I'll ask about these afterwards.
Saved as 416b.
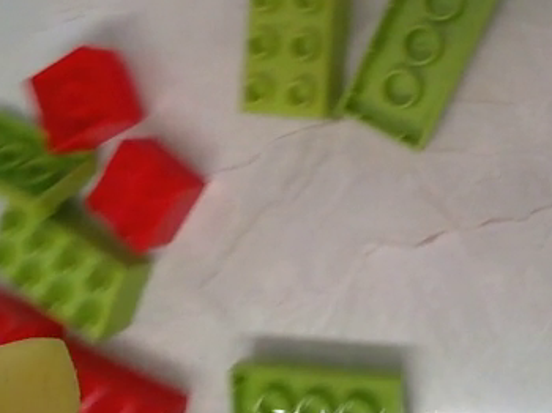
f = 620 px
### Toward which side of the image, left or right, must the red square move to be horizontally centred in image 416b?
right

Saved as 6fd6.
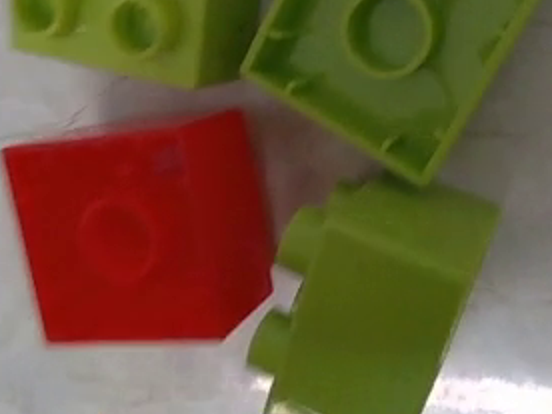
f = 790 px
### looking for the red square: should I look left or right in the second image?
left

